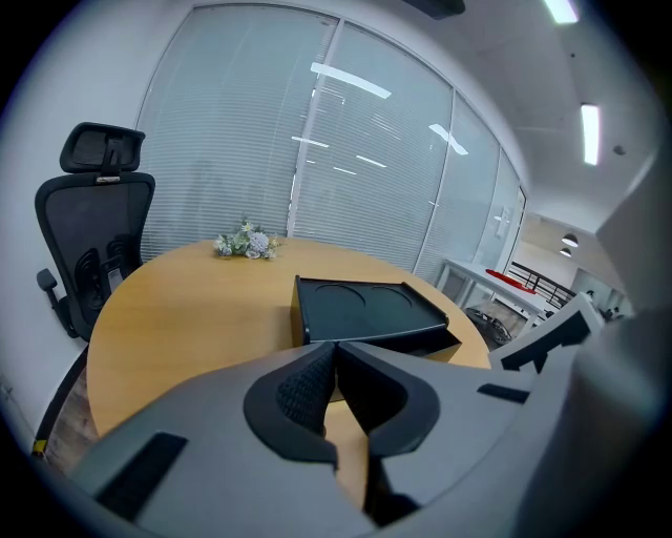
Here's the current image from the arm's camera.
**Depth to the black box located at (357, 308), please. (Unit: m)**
0.225m.

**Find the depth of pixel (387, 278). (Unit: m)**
0.557m.

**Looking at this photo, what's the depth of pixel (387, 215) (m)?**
1.042m.

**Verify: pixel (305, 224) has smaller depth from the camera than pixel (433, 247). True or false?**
True.

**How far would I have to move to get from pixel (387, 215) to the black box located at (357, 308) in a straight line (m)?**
0.978m.

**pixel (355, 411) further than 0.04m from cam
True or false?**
True.

